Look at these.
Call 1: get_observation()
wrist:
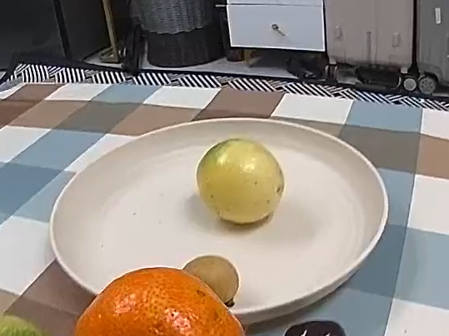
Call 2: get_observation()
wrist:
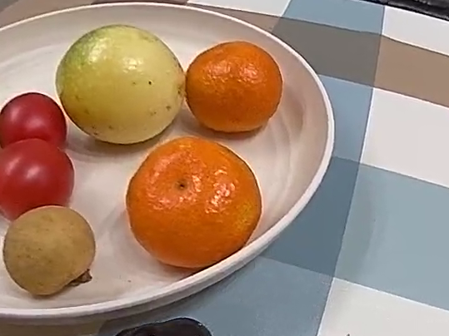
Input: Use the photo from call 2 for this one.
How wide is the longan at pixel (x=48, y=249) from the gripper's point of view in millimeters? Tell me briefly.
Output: Close to 29 mm.
